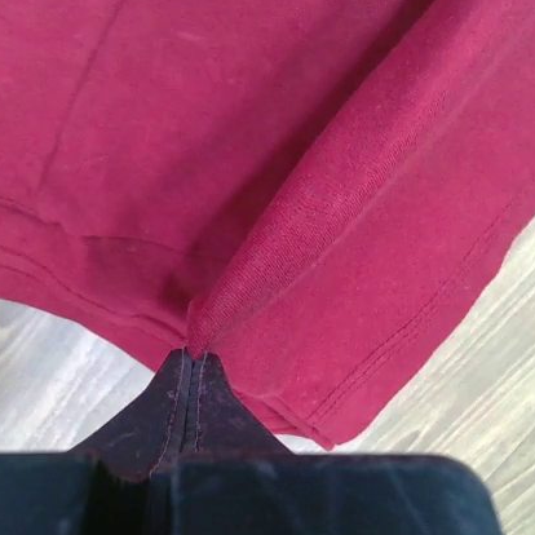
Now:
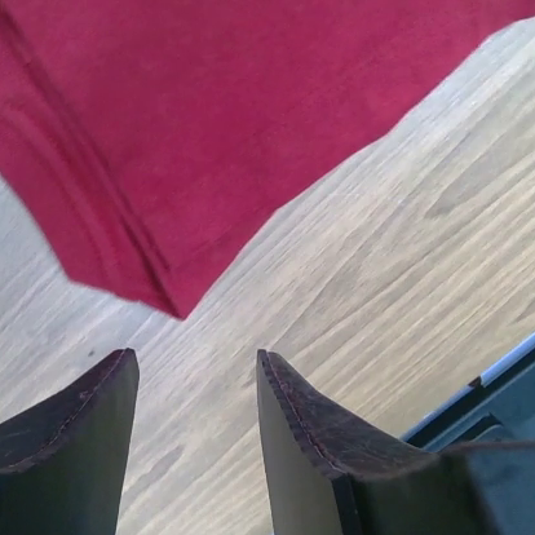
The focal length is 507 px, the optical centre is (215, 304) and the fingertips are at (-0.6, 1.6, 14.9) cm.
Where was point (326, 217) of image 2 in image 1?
[524, 390]
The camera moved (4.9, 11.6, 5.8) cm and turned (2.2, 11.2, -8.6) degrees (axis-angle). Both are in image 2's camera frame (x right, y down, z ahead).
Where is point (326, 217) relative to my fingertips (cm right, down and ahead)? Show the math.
Same point in image 1: (524, 390)
Lens distortion: small
With the camera's turn undone = (524, 390) rotated by (-2.2, -11.2, 8.6) degrees = (388, 436)
Parallax in y = 436 - 217 = 219 px
Pixels from centre = 436 - 304 = 132 px
Depth = (focal length * move down - pixels from centre * move ahead) / parallax = (507 * 11.6 - 132 * 5.8) / 219 = (5881.2 - 765.6) / 219 = 5115.6 / 219 = 23.4 cm
Right of the camera = (x - centre x) * depth / focal length = (326 - 215) * 23.4 / 507 = 5.1 cm
Down from the camera = (y - centre y) * depth / focal length = (217 - 304) * 23.4 / 507 = -4.0 cm
From the fingertips = (right, down, depth) - fingertips = (5.1, -4.0, 23.4) - (-0.6, 1.6, 14.9) = (5.7, -5.6, 8.5) cm
Would the fingertips close on that exact spot? no
